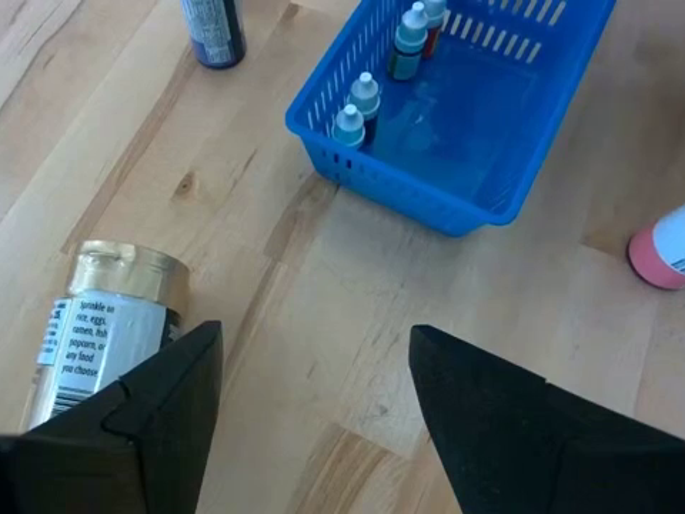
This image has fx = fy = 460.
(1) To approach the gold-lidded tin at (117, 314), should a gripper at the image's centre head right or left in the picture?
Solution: left
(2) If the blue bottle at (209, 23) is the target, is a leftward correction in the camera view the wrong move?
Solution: no
